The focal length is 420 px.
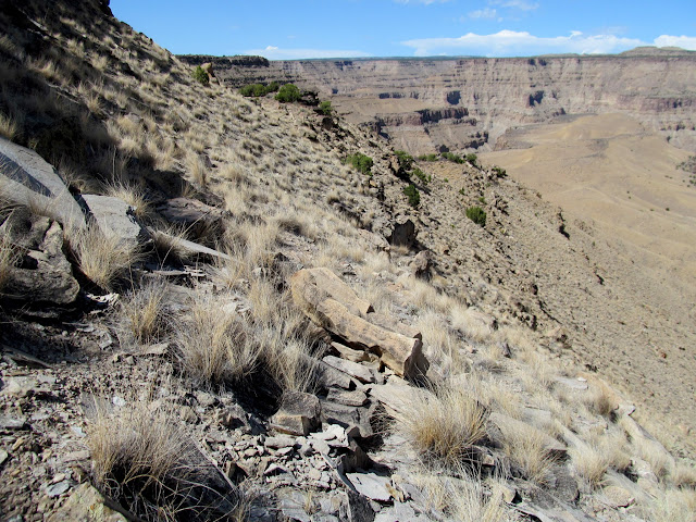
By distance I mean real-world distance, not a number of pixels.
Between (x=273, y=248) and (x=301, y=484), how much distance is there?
162 inches

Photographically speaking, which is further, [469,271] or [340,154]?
[340,154]

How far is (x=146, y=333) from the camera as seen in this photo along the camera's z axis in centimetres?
265

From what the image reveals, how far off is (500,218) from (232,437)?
22.7 metres

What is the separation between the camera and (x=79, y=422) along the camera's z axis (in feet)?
5.84

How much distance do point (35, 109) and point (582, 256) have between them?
23.7m

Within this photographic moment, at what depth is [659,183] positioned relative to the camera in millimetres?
53750

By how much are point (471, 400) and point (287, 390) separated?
134 centimetres

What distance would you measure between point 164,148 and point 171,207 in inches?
143

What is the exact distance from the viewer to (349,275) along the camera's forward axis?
21.0ft

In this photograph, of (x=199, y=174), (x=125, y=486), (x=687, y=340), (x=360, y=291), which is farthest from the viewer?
(x=687, y=340)

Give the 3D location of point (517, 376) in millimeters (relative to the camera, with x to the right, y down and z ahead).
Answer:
(2236, 1532, 5566)

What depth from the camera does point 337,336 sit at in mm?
4008

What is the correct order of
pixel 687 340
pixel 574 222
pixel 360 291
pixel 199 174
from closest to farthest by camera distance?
1. pixel 360 291
2. pixel 199 174
3. pixel 687 340
4. pixel 574 222

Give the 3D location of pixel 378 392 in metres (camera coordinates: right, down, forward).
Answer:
(0.24, 1.02, 3.26)

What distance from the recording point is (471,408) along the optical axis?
3.01 metres

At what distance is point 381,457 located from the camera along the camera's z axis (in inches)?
106

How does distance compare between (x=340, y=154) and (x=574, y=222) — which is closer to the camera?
(x=340, y=154)

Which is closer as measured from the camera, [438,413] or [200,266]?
[438,413]

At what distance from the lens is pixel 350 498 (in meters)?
2.03

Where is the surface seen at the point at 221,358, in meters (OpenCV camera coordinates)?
(-0.79, 0.61, 2.63)

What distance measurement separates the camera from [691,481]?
179 inches

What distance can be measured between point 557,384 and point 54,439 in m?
6.02
